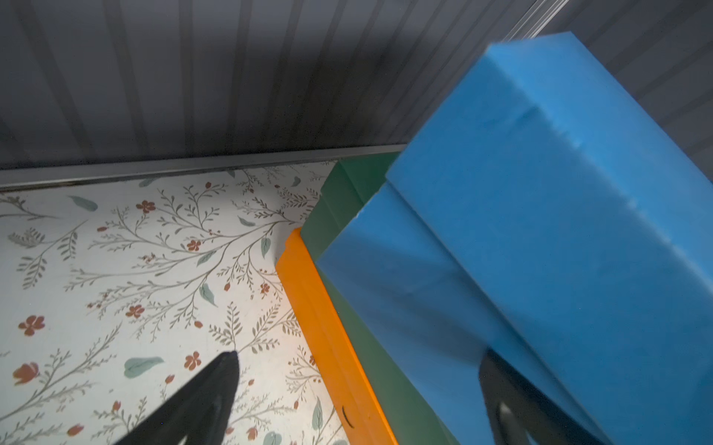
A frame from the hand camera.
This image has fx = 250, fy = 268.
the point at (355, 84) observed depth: 44.4 cm
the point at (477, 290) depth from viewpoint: 8.5 cm
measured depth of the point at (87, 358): 24.3 cm
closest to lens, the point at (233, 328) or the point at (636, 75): the point at (233, 328)
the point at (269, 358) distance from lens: 31.6 cm
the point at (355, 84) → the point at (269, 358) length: 42.6 cm
